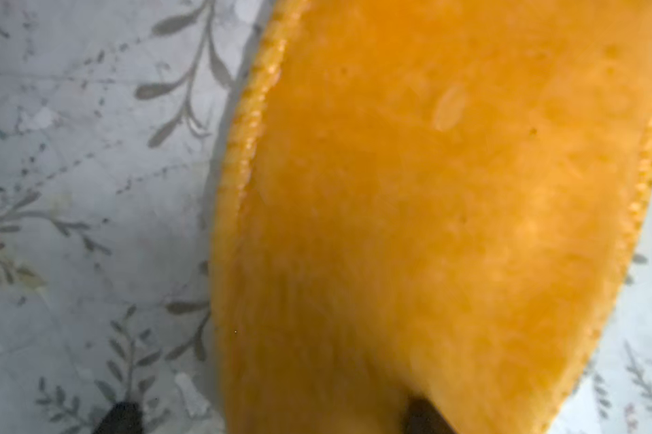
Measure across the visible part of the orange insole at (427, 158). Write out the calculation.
Real size: about 7.7 cm
Edge pixels: (235, 118), (645, 205)
Size in the image = sqrt((645 - 235)^2 + (205 - 118)^2) = 419 px
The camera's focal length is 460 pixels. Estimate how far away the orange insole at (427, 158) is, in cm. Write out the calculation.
Distance = focal length * real size / size in the image = 460 * 7.7 / 419 = 8.5 cm
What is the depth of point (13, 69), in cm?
8.2
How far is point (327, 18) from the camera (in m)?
0.076
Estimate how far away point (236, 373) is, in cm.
8.7
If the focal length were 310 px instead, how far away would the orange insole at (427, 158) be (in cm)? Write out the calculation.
Distance = focal length * real size / size in the image = 310 * 7.7 / 419 = 5.7 cm
